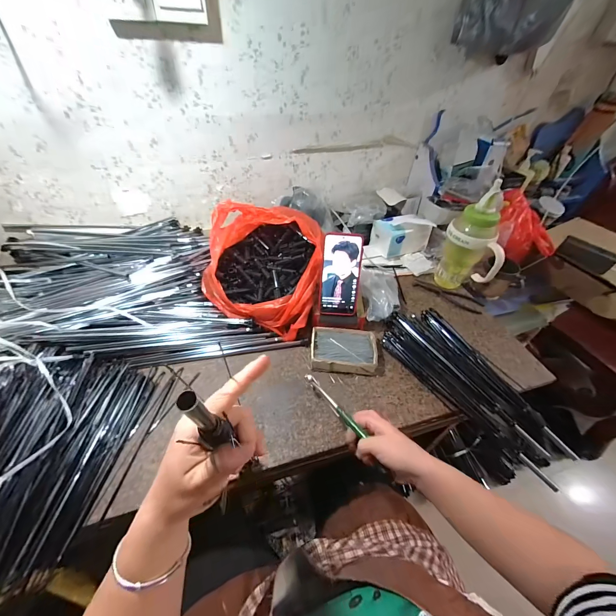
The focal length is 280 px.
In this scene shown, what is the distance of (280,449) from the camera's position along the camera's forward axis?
450 millimetres

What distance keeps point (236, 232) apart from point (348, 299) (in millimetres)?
292

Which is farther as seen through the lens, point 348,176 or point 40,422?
point 348,176

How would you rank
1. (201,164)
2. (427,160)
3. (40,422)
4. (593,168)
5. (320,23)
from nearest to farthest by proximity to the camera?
(40,422)
(320,23)
(201,164)
(427,160)
(593,168)

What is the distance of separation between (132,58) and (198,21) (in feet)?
0.489

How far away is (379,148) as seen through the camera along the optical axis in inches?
31.85

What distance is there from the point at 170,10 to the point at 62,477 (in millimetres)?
779

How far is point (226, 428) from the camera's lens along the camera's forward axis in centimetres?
19.8

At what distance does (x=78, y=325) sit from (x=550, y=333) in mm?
1702

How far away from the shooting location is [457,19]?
0.640m

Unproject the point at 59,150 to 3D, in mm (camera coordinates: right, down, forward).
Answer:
(-540, -342, 599)

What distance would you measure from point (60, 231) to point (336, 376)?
30.59 inches

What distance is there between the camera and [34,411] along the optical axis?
42.8cm

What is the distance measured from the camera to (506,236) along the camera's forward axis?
790 millimetres

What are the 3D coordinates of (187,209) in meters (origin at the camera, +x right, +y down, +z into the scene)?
(-0.336, -0.275, 0.771)

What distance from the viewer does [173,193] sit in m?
0.730

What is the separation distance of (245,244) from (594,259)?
0.978 metres

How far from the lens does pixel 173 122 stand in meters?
0.620

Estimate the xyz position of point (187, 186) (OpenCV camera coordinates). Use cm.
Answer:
(-31.9, -32.0, 73.0)

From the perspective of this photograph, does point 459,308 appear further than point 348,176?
No

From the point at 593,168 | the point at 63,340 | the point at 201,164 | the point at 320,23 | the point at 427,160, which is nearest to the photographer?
the point at 63,340

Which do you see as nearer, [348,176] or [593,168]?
[348,176]

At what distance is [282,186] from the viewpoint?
2.639ft
